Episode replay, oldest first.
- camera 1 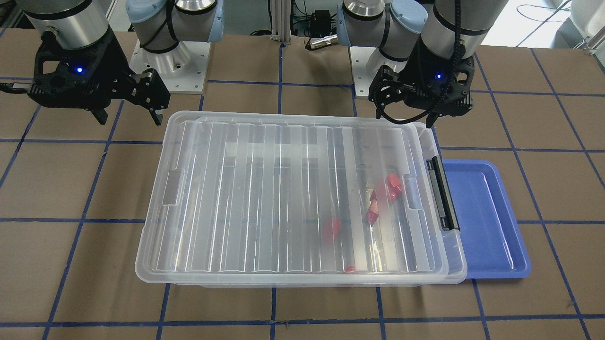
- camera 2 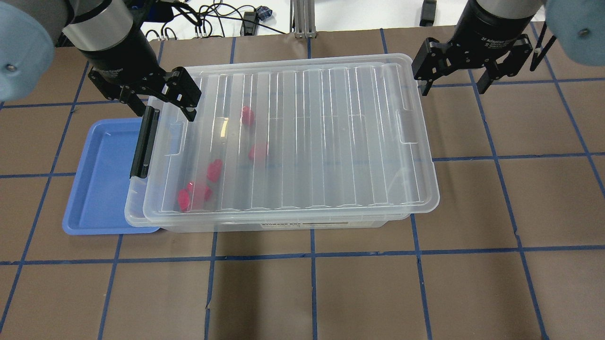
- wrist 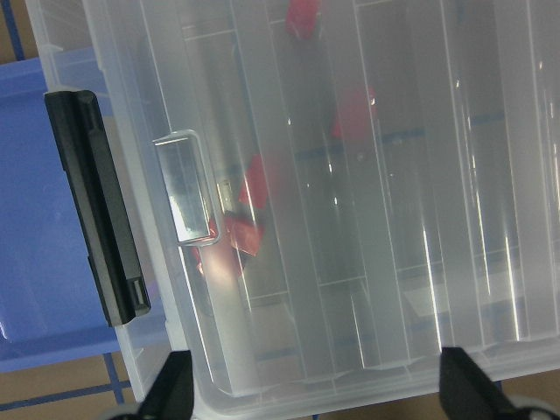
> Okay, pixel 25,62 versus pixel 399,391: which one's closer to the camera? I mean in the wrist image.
pixel 399,391
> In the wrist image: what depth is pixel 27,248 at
0.467 m
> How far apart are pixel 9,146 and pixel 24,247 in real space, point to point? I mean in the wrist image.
0.115 m
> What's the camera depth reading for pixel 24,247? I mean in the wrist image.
0.467 m
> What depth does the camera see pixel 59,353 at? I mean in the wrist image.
0.466 m
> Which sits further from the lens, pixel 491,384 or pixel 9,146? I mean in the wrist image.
pixel 9,146
